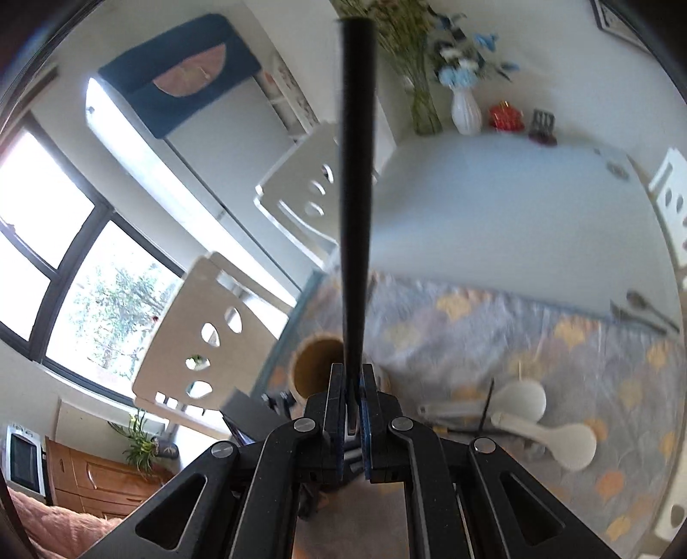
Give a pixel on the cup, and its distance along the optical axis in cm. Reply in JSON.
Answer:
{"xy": [320, 365], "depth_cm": 32.7}

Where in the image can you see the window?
(65, 258)

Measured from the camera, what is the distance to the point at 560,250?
34.3cm

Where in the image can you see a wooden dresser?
[98, 481]

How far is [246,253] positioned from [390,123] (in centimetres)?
72.7

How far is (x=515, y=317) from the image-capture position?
0.33 meters

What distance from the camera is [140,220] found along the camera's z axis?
1.03m

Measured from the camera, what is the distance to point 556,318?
11.56 inches

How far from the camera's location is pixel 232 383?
52.8 centimetres

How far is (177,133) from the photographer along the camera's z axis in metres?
0.60

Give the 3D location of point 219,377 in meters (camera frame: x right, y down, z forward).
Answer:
(-0.269, 0.156, 0.510)

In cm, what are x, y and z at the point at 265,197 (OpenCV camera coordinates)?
(-17.0, -23.0, 51.6)

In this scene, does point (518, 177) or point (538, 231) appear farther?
point (518, 177)

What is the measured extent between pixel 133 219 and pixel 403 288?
1.40 m

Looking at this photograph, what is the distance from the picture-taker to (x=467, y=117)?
545 millimetres

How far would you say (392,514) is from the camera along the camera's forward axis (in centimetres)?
25.9

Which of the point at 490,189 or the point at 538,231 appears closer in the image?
the point at 538,231

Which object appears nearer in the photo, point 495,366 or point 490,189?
point 495,366

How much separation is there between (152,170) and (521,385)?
1193mm

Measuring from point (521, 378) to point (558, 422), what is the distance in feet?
0.28
